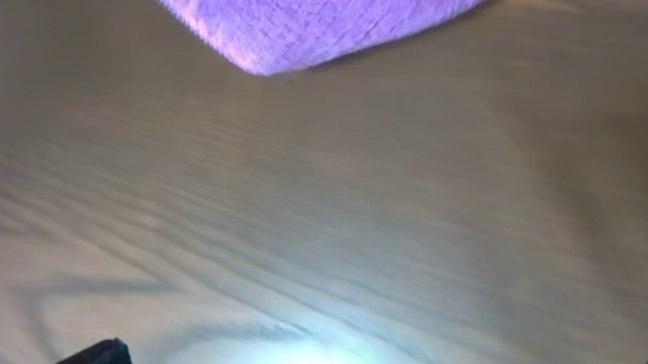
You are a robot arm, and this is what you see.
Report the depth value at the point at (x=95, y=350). 3.6 inches
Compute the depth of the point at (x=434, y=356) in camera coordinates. 8.9 inches
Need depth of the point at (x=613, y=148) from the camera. 8.3 inches
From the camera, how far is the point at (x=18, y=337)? 12.9 inches
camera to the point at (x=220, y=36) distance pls 11.4 inches
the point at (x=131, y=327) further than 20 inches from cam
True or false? false
